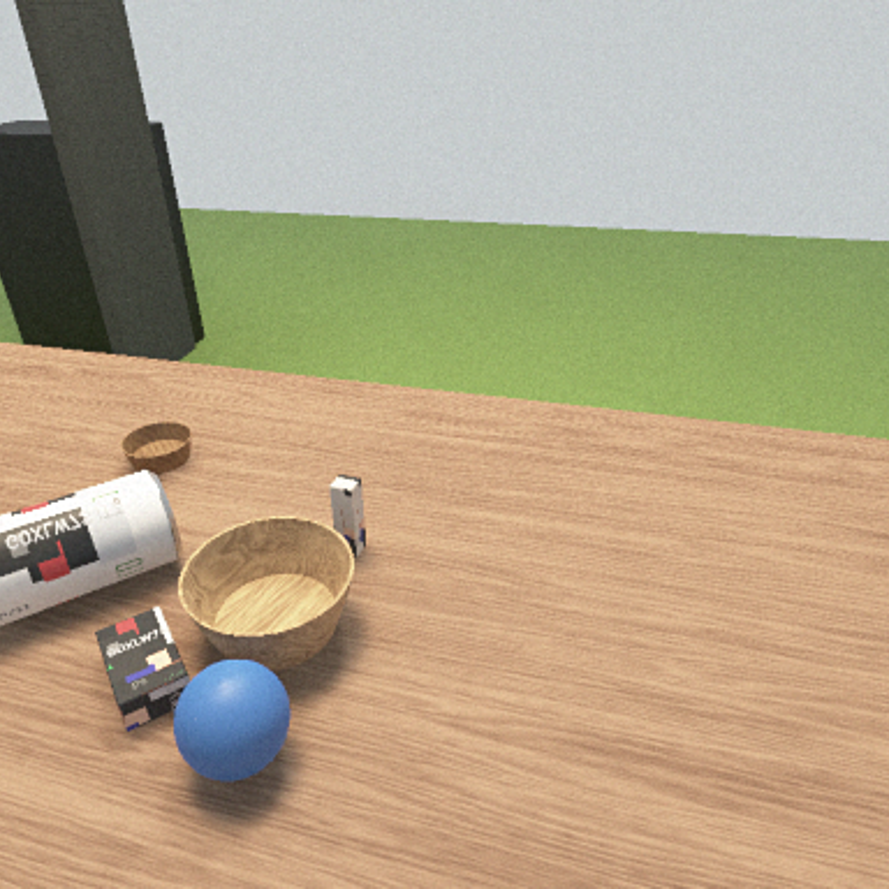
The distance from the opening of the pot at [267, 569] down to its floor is 3.9 cm.
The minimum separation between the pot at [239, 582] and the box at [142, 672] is 1.5 cm.
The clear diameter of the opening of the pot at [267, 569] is 10.0 cm.
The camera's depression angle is 32 degrees.
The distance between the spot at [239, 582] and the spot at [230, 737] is 14.7 cm.
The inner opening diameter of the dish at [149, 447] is 5.6 cm.
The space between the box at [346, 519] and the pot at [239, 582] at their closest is 2.1 cm.
